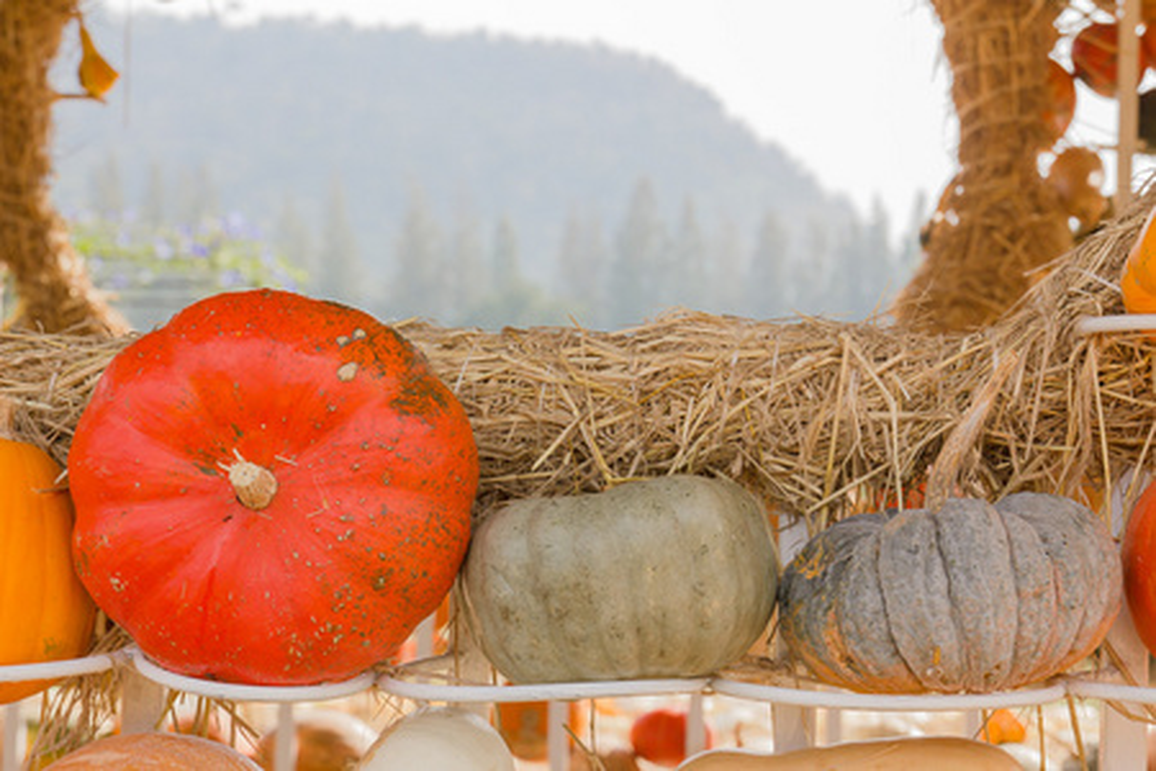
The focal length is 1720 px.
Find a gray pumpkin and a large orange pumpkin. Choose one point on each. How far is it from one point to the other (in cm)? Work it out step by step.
Gray pumpkin: at (951, 594), depth: about 143.8 cm
Large orange pumpkin: at (271, 492), depth: about 149.9 cm
Gap across the image: about 58.4 cm
Depth gap = 149.9 - 143.8 = 6.1 cm
Total distance = sqrt(gap across the image^2 + depth gap^2) = sqrt(58.4^2 + 6.1^2) = 58.7 cm
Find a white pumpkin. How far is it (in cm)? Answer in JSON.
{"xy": [622, 582], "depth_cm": 148.0}
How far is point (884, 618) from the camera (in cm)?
144.7
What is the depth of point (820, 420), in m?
1.607
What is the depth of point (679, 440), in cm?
162.3
